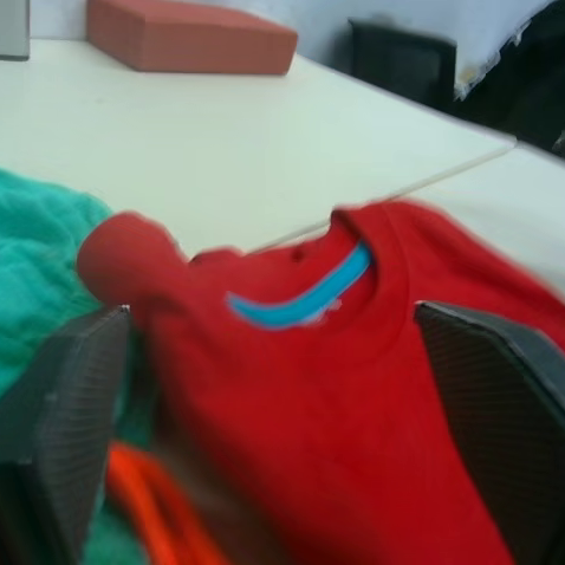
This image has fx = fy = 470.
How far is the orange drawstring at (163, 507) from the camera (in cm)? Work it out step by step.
Real size ≈ 1.3 cm
Edges: (135, 527), (183, 495)
Size in pixels = sqrt((183 - 135)^2 + (527 - 495)^2) = 58 px
Depth = focal length * real size / size in pixels = 470 * 1.3 / 58 = 10.5 cm
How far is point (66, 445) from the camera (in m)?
0.064
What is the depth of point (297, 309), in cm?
19.2
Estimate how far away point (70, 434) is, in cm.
6.6
